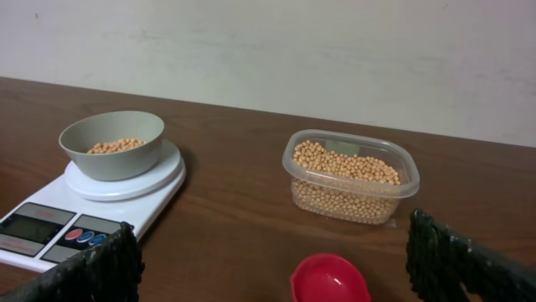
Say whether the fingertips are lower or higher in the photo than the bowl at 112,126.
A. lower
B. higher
A.
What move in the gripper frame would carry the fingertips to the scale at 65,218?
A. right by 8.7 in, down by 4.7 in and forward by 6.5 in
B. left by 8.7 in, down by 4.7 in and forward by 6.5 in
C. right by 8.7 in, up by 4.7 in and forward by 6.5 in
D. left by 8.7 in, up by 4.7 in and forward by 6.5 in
B.
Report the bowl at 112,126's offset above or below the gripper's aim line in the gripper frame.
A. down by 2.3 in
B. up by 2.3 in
A.
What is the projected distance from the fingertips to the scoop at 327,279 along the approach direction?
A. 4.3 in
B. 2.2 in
A.
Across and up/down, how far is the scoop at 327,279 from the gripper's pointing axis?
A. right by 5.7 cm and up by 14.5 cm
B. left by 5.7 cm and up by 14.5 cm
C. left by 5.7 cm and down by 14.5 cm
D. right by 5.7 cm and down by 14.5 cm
D.
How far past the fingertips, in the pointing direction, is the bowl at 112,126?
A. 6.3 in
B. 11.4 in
B.
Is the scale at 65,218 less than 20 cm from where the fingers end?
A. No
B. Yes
A.
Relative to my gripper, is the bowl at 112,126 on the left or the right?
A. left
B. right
A.
